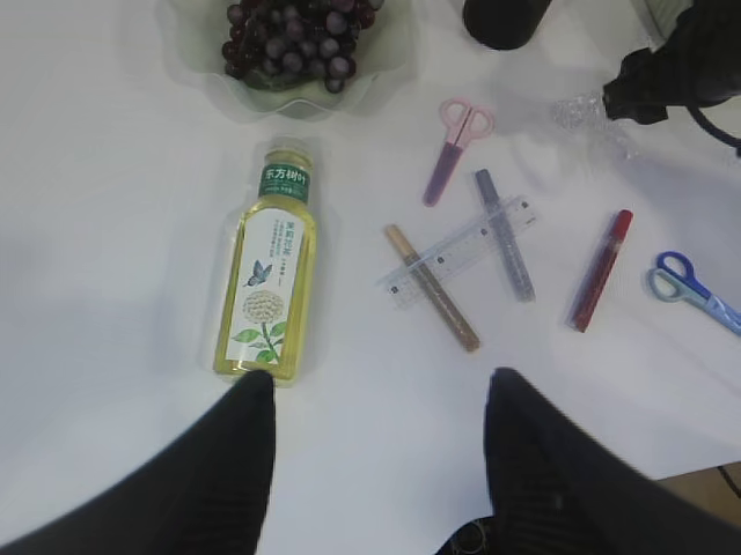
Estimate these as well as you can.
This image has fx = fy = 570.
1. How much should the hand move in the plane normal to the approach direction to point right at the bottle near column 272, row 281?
7.6 cm left / 9.2 cm down
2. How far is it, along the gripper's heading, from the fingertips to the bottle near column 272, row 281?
28.2 cm
